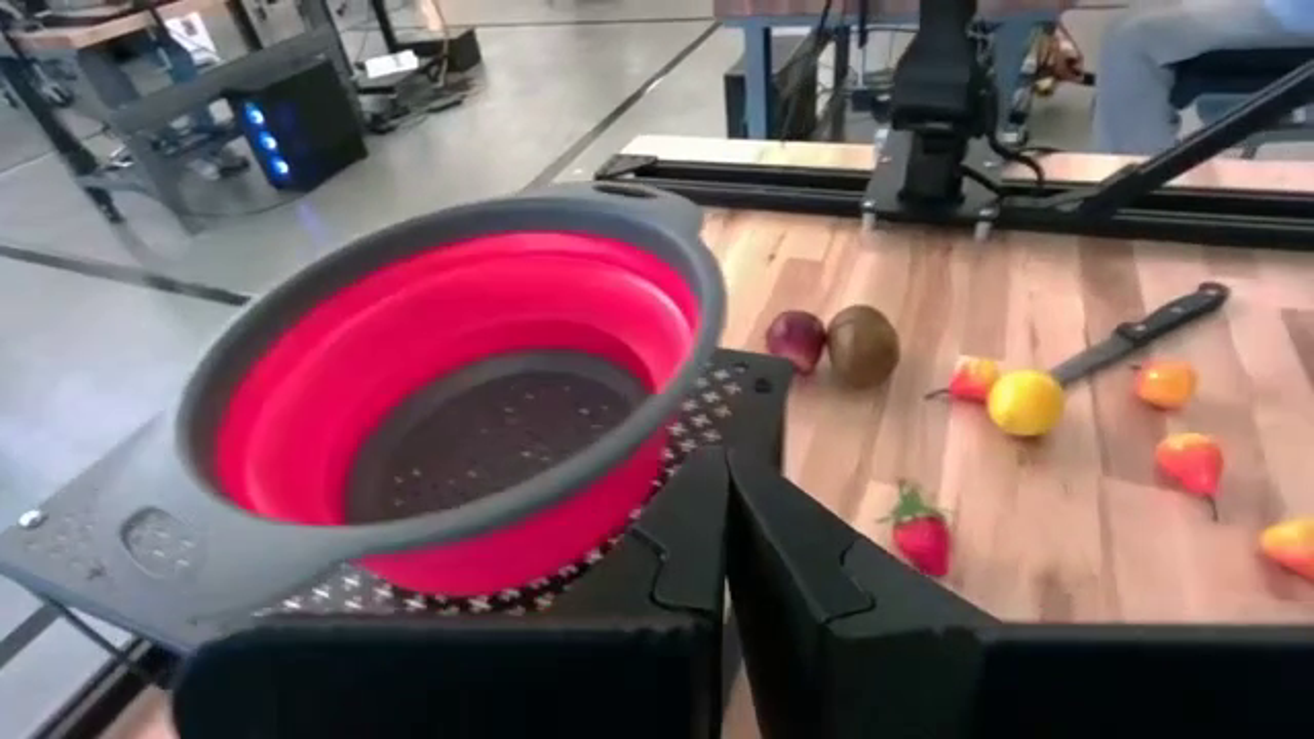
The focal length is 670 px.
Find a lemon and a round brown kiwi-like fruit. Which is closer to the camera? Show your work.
Lemon: at (1023, 403), depth: about 43.5 cm
Round brown kiwi-like fruit: at (859, 331), depth: about 49.3 cm
Compare the depths: 43.5 < 49.3
Closer: lemon
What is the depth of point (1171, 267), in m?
0.579
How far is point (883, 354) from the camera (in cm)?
49.1
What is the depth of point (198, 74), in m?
3.020
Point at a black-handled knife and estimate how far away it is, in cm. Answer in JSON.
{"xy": [1193, 306], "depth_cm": 51.7}
